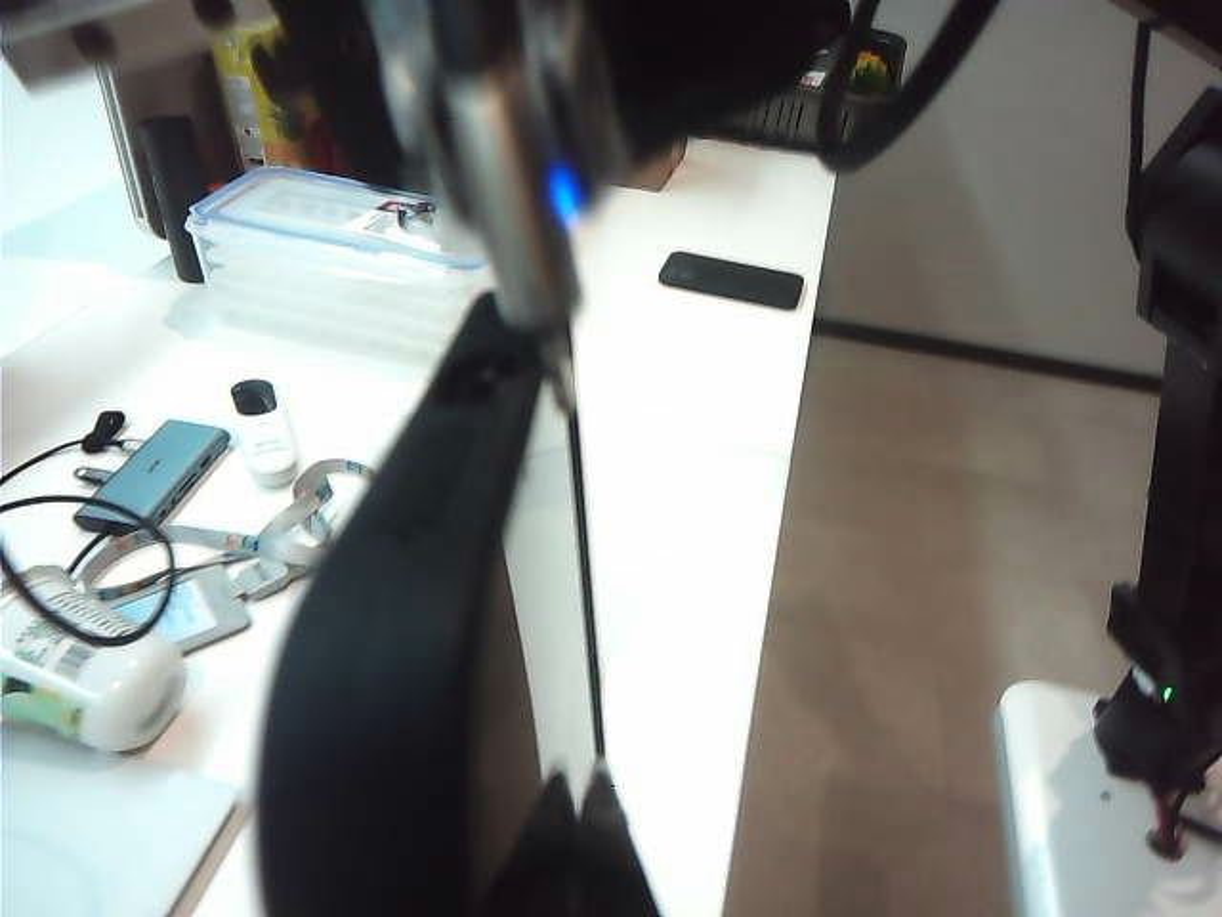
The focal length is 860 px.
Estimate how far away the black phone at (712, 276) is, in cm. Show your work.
Real span ≈ 16.7 cm
Edge pixels: (663, 266), (801, 294)
Span in the image = sqrt((801 - 663)^2 + (294 - 266)^2) = 141 px
Depth = focal length * real span / span in the image = 860 * 16.7 / 141 = 101.9 cm
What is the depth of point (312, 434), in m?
0.744
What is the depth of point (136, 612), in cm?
57.4
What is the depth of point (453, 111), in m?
0.073
